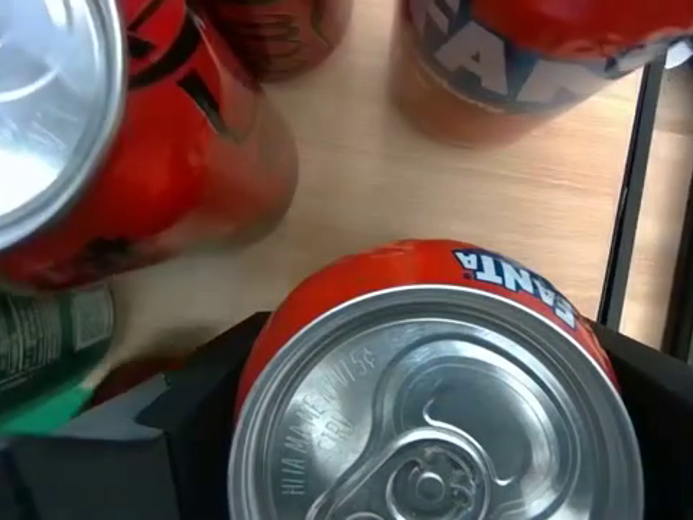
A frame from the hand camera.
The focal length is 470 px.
> Is the gap between the camera and the point at column 390, row 124 smaller than 30 cm?
A: No
B: Yes
B
> Camera-to-point at column 72, row 51 range?
A: 2.1 cm
B: 5.5 cm
C: 3.4 cm
B
> Where along the depth axis is the upright orange Fanta can @ column 433, row 419, counting from the camera?
A: 14.2 cm
B: 6.8 cm
B
> Judging by depth only, is the point at column 526, row 384 nearer to the viewer than the board @ column 526, row 188?
A: No
B: Yes
B
> Looking at this photo, what's the depth of the black shelf rod @ column 634, row 189?
A: 5.7 cm
B: 10.8 cm
C: 20.3 cm
C
